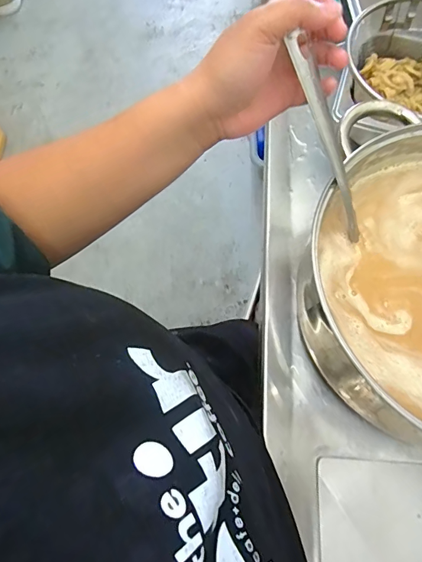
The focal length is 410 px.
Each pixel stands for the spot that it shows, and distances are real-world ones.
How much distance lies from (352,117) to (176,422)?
0.936 feet

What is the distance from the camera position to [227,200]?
4.389 ft

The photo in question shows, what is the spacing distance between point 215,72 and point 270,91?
0.177 feet

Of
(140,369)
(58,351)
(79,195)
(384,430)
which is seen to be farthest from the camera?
(384,430)

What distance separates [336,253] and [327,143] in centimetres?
9.1

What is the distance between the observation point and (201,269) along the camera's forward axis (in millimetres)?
1325

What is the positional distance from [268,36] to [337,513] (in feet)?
1.757

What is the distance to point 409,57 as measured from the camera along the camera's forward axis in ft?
1.508

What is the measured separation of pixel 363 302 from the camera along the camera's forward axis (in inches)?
12.74

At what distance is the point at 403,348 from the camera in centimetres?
31.2

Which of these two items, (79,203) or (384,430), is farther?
(384,430)

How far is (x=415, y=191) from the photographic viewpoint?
13.99 inches

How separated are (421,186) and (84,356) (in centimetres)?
31.8

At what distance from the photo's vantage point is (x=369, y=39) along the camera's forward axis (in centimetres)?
44.5

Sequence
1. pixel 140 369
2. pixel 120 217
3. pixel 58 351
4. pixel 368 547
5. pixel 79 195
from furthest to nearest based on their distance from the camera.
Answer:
pixel 368 547 → pixel 120 217 → pixel 79 195 → pixel 140 369 → pixel 58 351

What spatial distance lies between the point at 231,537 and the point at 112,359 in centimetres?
9.9

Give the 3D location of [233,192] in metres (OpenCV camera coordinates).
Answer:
(0.076, -0.307, 1.350)

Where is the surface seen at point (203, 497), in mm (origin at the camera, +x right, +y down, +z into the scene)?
(-3, 90, 191)

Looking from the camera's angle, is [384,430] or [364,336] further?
[384,430]

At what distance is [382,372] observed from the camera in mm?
307

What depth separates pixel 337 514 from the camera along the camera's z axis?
53.5cm

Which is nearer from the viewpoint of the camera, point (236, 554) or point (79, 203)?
point (236, 554)

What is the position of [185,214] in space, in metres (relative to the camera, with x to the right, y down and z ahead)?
(-0.084, -0.236, 1.376)
